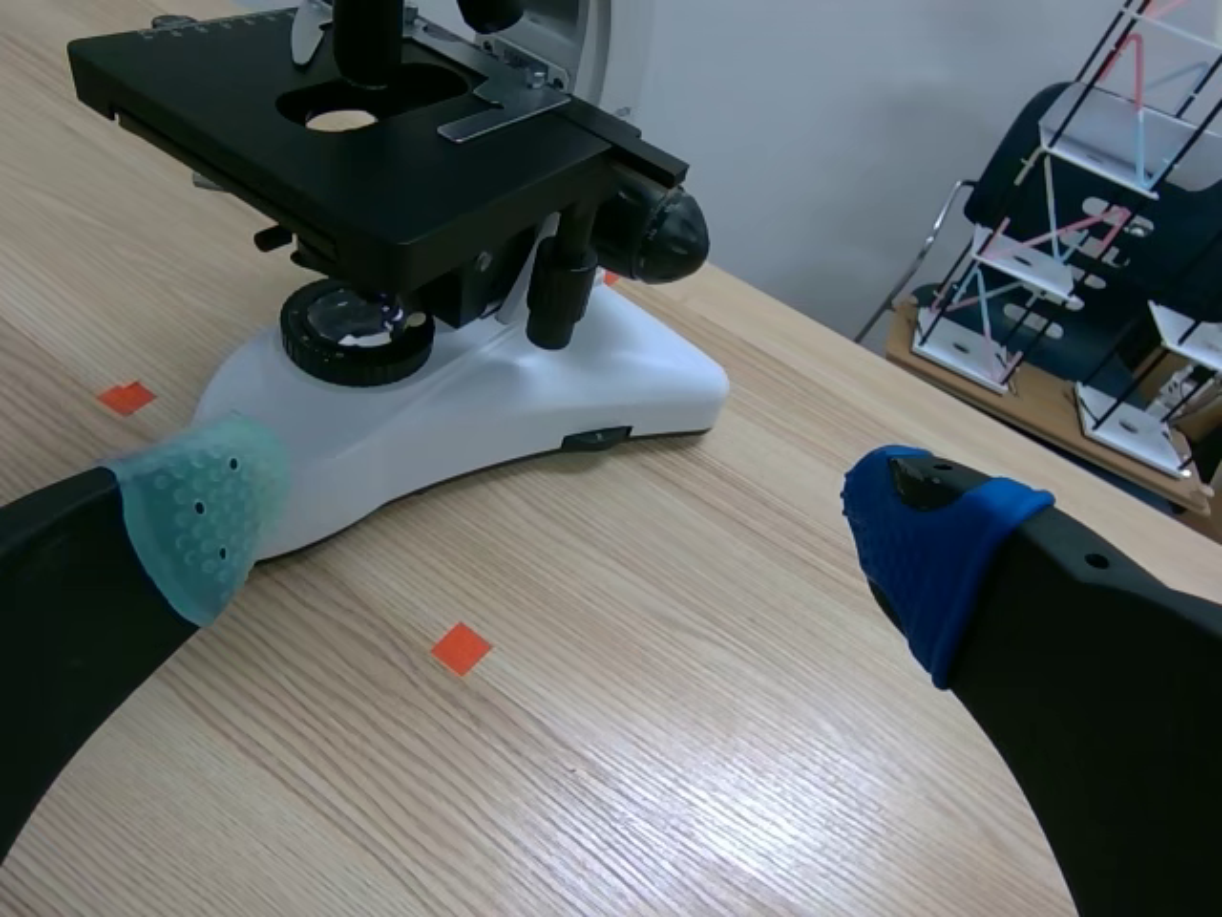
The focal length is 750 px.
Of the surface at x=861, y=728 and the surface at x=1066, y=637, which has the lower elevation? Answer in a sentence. The surface at x=861, y=728 is lower.
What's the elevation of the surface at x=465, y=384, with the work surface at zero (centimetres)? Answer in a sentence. It's 6.7cm up.
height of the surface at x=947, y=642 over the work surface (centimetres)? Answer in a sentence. Its height is 23.4cm.
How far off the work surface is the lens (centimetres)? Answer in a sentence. The camera is at 30.7cm.
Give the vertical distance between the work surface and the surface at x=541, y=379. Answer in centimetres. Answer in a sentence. Its height is 5.7cm.
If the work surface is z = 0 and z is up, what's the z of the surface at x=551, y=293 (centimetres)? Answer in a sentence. It's 11.4cm up.
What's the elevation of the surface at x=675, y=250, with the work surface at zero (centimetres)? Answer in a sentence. It's 14.0cm up.
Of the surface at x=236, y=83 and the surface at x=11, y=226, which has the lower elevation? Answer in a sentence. The surface at x=11, y=226 is lower.
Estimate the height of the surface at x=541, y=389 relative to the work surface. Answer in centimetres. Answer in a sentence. It's 5.5cm up.
